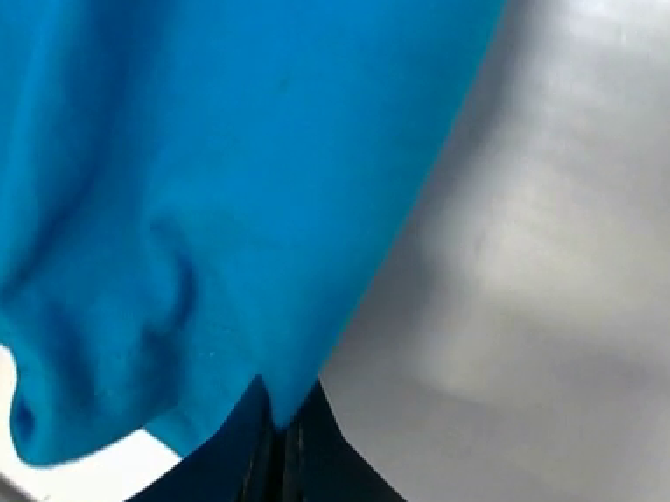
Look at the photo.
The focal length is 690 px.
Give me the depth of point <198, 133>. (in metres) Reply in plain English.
Point <198, 133> appears at a camera distance of 0.14 m.
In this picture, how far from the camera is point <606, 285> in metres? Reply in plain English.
The distance between the lens and point <606, 285> is 0.12 m.
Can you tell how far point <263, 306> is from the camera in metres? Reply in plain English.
The z-distance from the camera to point <263, 306> is 0.14 m.
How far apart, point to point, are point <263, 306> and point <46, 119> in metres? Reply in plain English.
In the real scene, point <263, 306> and point <46, 119> are separated by 0.06 m, point to point.
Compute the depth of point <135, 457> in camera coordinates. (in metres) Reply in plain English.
The camera is separated from point <135, 457> by 0.20 m.
